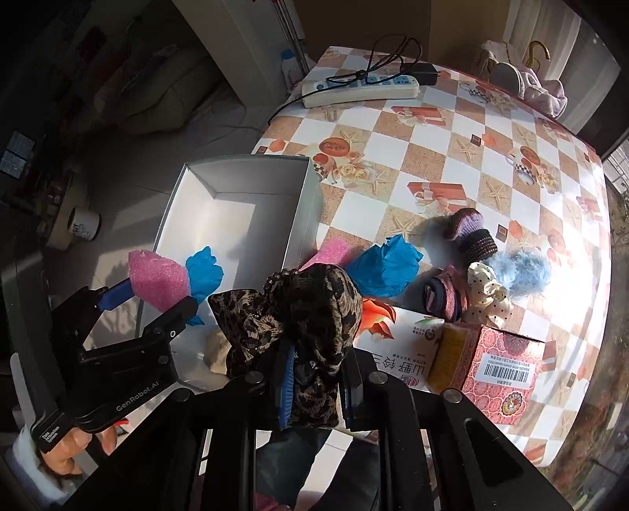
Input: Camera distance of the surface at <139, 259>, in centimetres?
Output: 16.4 centimetres.
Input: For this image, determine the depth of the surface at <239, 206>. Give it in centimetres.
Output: 37.6 centimetres.
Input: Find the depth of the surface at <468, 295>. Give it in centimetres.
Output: 25.2 centimetres.
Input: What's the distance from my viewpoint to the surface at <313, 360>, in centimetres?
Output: 10.0 centimetres.
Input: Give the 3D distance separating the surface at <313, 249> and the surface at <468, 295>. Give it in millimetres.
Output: 214 millimetres.
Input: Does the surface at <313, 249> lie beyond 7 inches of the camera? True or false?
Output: True.
